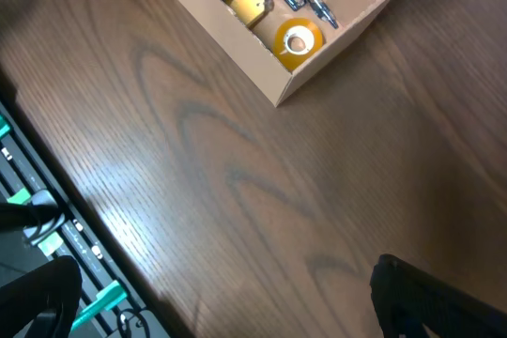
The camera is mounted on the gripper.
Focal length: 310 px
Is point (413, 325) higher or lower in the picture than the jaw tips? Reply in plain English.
In the picture, point (413, 325) appears lower than the jaw tips.
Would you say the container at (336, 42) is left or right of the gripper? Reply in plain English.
Easy: right.
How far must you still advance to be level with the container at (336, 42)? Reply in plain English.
Approximately 0.225 m.
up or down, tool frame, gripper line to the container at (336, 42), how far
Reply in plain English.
Just 0.060 m up.
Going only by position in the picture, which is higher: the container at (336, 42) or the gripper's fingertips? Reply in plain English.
In the picture, the container at (336, 42) appears higher than the gripper's fingertips.
